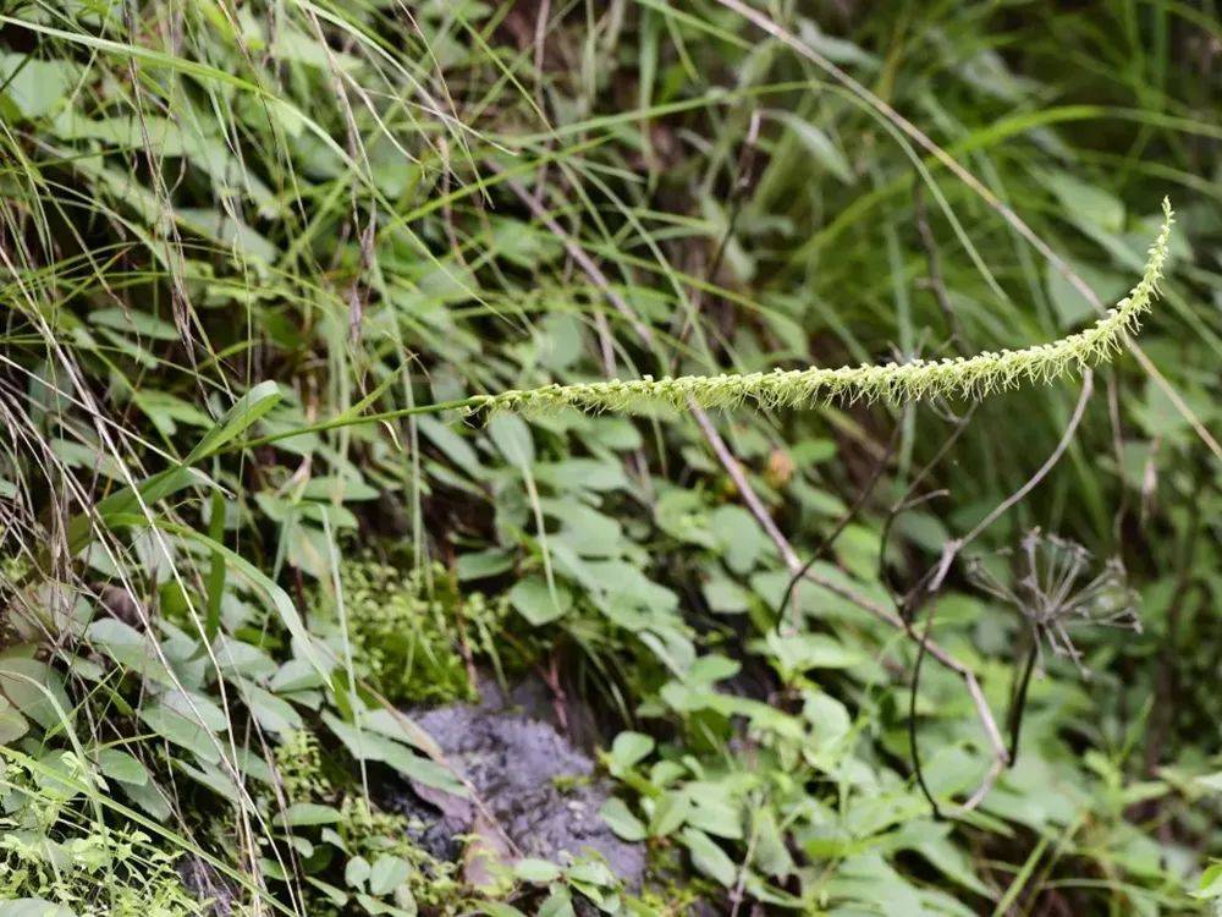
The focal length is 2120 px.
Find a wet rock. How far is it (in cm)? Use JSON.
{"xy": [516, 790], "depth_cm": 67.8}
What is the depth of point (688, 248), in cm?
90.1
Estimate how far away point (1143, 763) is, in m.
0.940
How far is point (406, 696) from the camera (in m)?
0.691
